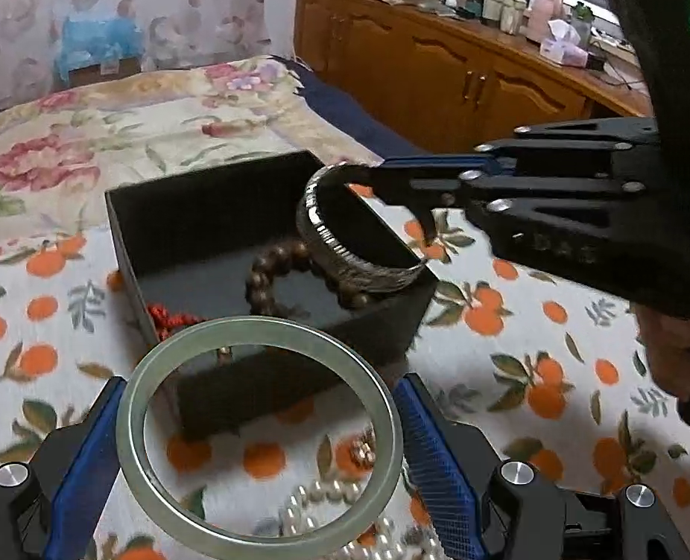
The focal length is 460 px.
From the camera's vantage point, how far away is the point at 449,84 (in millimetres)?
1487

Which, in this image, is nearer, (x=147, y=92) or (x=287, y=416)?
(x=287, y=416)

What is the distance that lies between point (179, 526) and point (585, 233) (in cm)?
12.7

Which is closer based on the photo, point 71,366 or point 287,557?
point 287,557

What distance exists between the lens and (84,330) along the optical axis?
0.717 ft

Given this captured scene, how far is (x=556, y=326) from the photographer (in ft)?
0.953

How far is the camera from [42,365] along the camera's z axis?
0.646ft

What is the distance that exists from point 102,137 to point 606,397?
3.557ft

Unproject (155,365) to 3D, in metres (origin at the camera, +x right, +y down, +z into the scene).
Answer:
(-0.048, 0.022, 0.109)

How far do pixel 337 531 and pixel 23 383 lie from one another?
0.610ft

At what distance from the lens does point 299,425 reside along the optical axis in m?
0.209

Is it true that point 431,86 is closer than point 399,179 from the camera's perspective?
No

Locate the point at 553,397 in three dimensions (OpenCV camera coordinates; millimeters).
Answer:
(126, 69, 247)

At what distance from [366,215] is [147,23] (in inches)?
77.07

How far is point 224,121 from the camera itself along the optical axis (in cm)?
105.0

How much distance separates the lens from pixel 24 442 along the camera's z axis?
16.5cm

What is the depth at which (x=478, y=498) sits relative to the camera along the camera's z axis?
3.02 inches

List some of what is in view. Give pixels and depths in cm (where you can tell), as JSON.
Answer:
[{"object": "pale green jade bangle", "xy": [133, 430]}, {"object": "wooden cabinet", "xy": [451, 71], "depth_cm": 146.1}, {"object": "box", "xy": [127, 254]}]
